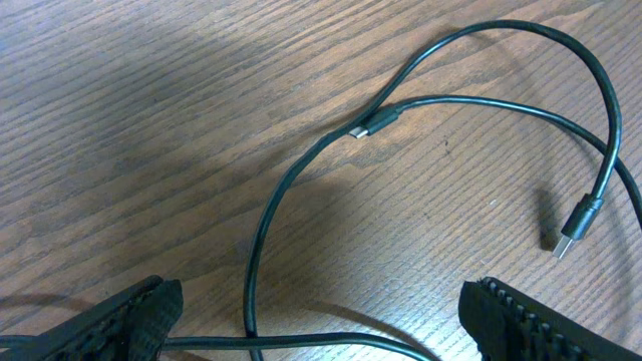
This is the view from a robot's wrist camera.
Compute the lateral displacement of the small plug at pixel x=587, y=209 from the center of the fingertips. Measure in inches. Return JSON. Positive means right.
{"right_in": 5}
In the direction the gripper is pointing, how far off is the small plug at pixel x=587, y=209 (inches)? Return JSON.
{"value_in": 3}
